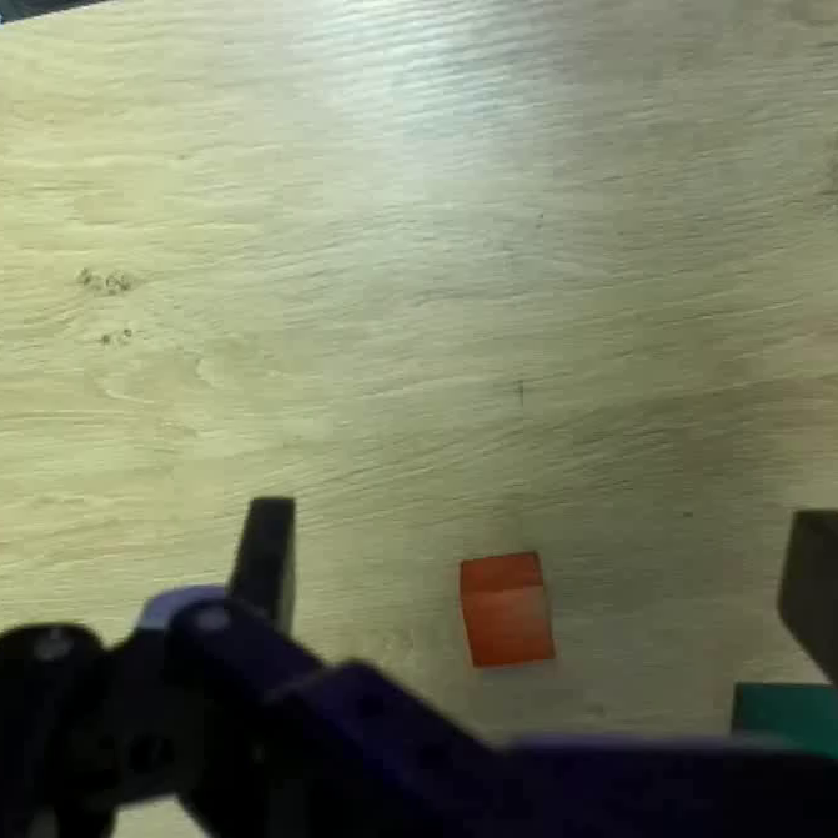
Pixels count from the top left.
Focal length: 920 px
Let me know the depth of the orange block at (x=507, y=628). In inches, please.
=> 16.9 in
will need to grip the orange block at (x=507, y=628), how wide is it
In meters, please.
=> 0.039 m
